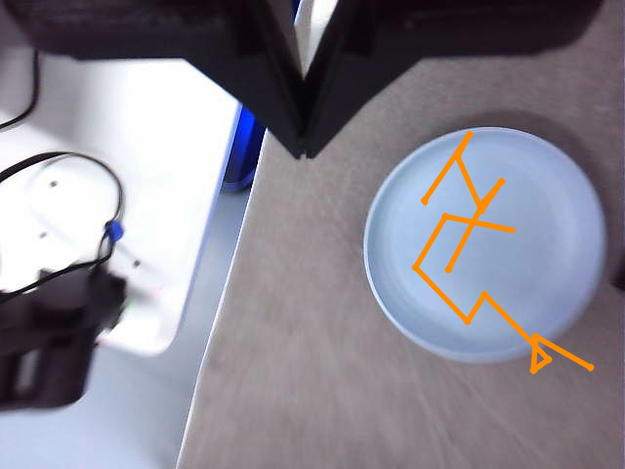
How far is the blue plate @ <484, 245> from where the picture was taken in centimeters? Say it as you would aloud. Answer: Forty centimetres
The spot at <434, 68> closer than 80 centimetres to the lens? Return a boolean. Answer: True
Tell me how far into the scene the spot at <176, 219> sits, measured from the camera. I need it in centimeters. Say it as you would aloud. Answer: Forty-two centimetres
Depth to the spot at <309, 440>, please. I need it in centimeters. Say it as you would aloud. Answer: Forty-five centimetres
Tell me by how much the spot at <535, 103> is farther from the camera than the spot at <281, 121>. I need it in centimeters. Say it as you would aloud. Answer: Twenty-eight centimetres
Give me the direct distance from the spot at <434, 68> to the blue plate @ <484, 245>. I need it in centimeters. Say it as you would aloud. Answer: Sixteen centimetres
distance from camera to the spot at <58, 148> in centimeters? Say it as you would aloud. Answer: Forty-one centimetres
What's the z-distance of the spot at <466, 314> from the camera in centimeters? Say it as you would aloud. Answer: Forty-two centimetres
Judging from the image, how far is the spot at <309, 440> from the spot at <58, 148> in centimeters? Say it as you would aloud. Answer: Thirty-seven centimetres
